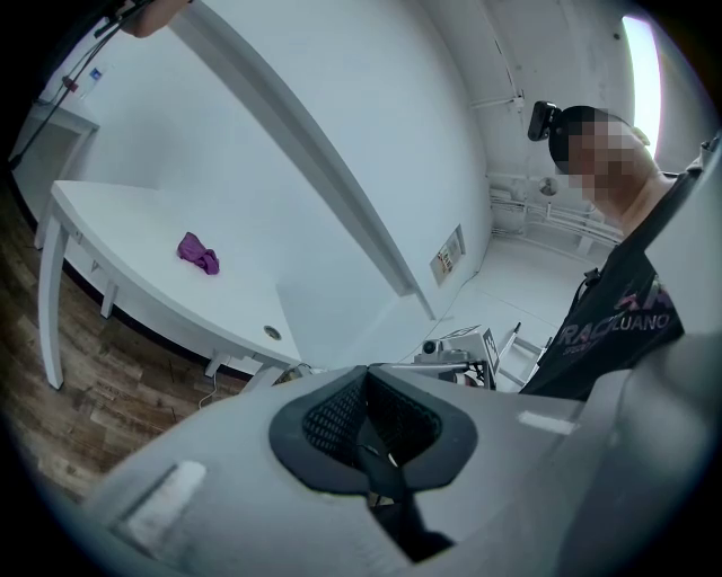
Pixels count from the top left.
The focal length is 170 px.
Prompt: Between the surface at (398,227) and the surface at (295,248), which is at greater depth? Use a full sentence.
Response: Of the two, the surface at (398,227) and the surface at (295,248), the farther is the surface at (398,227).

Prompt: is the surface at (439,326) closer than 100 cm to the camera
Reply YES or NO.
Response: NO

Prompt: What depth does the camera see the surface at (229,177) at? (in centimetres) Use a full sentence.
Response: The camera is separated from the surface at (229,177) by 58.7 cm.

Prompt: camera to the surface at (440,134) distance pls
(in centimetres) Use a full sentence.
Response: Relative to the camera, the surface at (440,134) sits at a depth of 95.9 cm.

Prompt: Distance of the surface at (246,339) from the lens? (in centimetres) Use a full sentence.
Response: From the viewpoint of this photo, the surface at (246,339) is 35.8 cm away.

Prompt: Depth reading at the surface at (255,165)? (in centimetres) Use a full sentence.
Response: Measured from the camera, the surface at (255,165) is 62.9 cm away.

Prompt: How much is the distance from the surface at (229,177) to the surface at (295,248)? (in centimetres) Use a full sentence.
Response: The surface at (229,177) and the surface at (295,248) are 48.7 cm apart.

